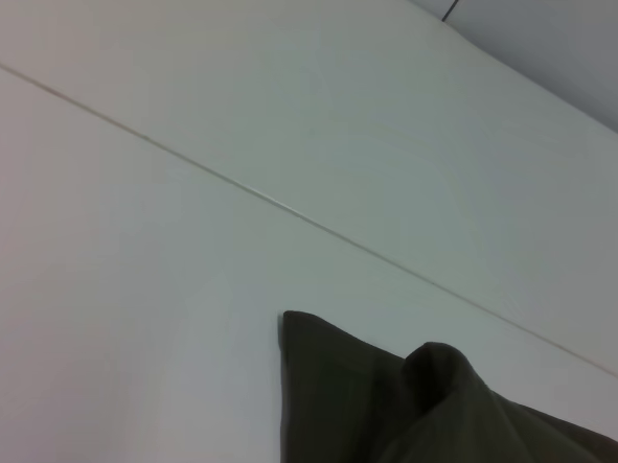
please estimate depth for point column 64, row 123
30.8 cm
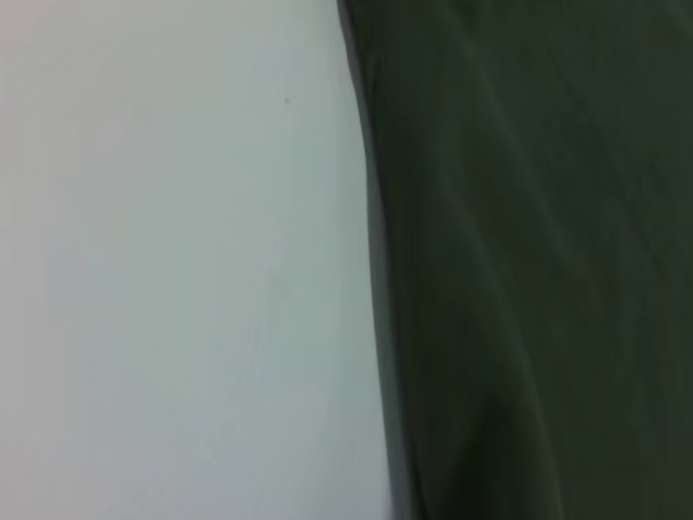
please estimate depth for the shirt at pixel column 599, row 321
28.2 cm
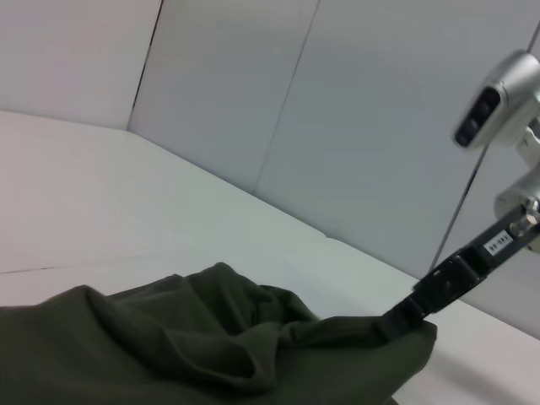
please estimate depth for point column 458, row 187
84.3 cm
